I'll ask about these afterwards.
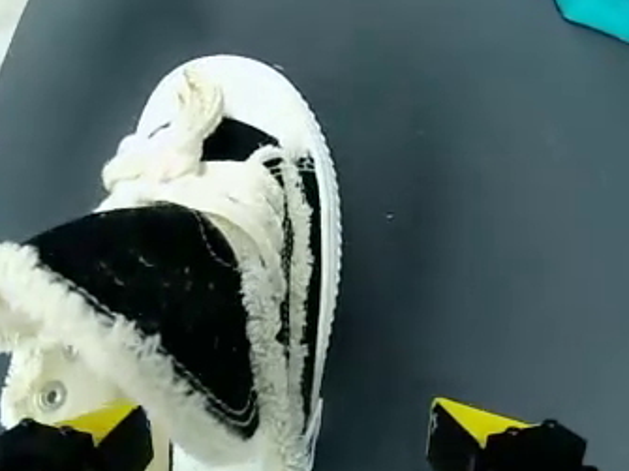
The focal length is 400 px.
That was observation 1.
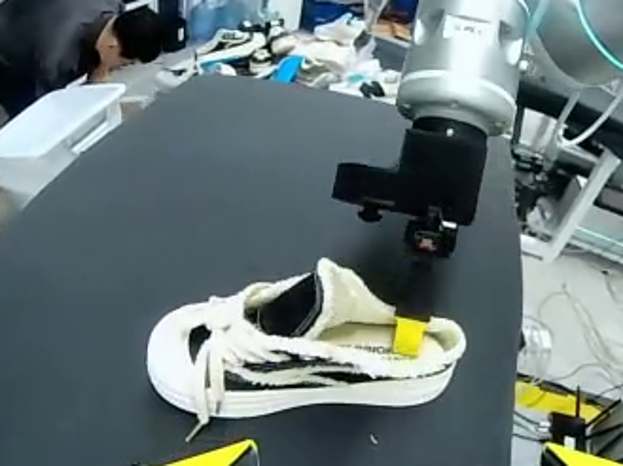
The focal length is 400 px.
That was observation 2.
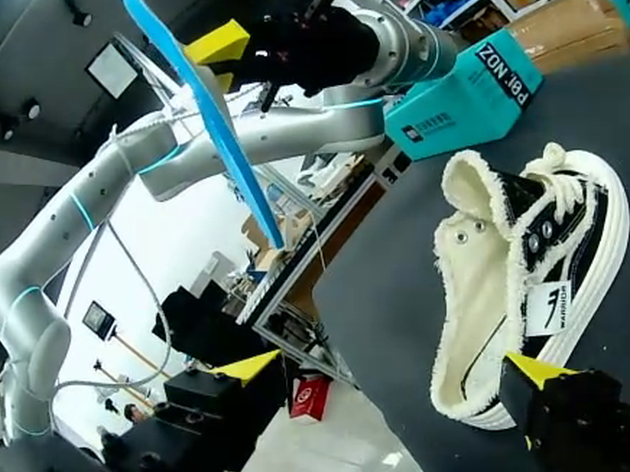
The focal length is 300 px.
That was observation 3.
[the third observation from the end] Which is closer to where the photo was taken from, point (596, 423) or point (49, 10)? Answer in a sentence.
I'd say point (596, 423).
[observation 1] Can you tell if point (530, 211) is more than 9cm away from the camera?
yep
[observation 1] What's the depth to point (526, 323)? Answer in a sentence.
It's 19.1cm away.
